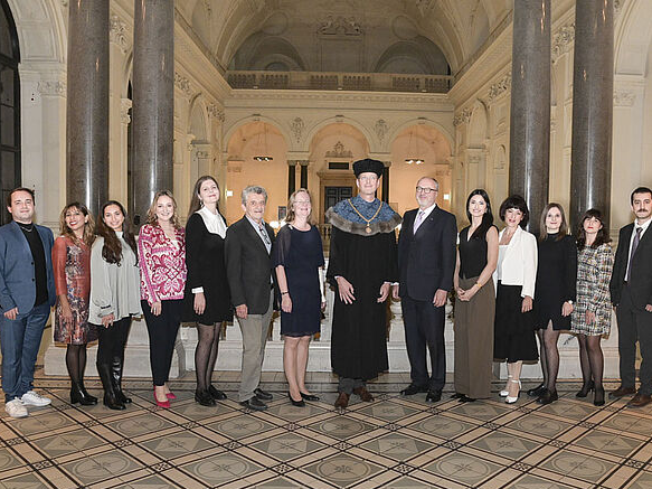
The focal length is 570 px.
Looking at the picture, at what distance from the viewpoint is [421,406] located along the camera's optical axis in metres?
5.37

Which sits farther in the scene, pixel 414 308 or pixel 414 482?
pixel 414 308

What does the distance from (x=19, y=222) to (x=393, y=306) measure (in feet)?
13.0

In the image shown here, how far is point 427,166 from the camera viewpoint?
3026 centimetres

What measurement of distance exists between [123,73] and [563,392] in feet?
41.7

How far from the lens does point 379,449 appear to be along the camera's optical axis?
438cm

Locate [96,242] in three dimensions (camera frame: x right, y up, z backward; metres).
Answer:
(-2.06, 0.02, -5.14)

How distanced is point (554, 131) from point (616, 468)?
1211 centimetres

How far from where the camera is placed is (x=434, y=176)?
101 feet

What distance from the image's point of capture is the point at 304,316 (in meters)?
5.27

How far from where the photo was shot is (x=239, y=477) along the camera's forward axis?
3897 millimetres

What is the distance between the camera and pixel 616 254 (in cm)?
563

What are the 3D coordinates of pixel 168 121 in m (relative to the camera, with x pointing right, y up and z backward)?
(-1.95, 1.52, -7.11)

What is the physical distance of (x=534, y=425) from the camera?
489 centimetres

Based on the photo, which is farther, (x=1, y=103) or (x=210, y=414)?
(x=1, y=103)

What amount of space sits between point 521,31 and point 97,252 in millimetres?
6017

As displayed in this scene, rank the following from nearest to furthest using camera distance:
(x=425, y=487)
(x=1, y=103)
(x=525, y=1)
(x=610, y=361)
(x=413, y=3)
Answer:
(x=425, y=487), (x=610, y=361), (x=525, y=1), (x=1, y=103), (x=413, y=3)

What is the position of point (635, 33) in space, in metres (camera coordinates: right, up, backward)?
(6.82, 4.65, -12.51)

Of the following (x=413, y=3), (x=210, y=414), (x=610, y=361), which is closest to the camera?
(x=210, y=414)

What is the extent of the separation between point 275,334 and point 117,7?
10545mm

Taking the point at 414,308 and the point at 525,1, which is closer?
the point at 414,308

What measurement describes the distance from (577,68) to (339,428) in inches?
223

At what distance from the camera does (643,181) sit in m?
13.4
